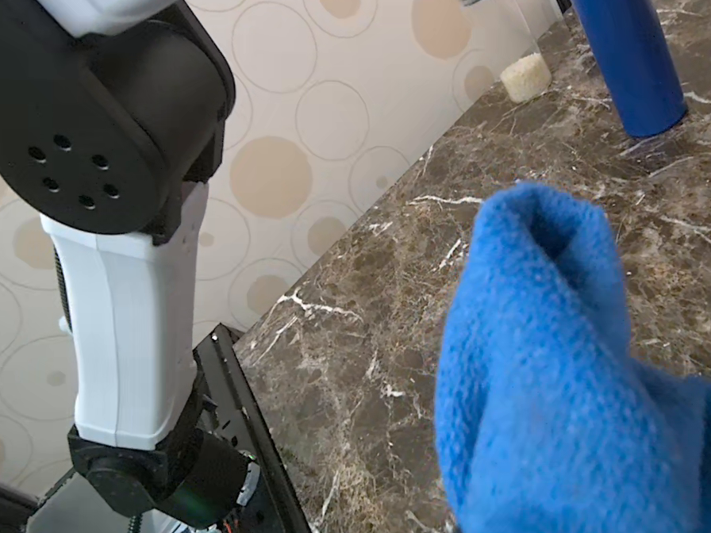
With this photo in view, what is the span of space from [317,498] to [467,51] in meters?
0.647

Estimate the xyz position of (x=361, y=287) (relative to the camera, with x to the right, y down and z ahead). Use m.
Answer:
(0.013, 0.022, 0.639)

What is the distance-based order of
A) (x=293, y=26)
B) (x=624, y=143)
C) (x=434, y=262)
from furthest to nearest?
(x=293, y=26) > (x=434, y=262) > (x=624, y=143)

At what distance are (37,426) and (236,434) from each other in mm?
325

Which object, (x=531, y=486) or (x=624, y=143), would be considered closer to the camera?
(x=531, y=486)

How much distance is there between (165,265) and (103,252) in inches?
1.12

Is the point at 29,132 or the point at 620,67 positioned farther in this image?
the point at 620,67

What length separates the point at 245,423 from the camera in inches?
23.44

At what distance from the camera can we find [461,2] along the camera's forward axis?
2.042 feet

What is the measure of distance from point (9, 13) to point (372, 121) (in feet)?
1.971

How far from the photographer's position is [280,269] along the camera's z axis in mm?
825

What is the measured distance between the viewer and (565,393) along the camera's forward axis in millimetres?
70

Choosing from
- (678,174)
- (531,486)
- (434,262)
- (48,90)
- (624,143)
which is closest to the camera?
(531,486)

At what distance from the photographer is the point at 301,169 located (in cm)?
79.6

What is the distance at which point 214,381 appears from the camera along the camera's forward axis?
0.717 meters

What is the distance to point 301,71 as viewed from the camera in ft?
2.487

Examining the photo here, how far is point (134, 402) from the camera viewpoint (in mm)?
409

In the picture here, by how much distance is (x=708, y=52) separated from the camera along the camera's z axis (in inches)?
19.00

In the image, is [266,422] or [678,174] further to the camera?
[266,422]

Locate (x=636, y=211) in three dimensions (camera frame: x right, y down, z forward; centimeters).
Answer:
(24.1, -4.5, 41.7)

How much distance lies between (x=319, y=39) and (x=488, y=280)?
0.731 metres

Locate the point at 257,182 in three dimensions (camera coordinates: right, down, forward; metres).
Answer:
(-0.120, -0.107, 0.781)

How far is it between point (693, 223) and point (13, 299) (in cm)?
73.0
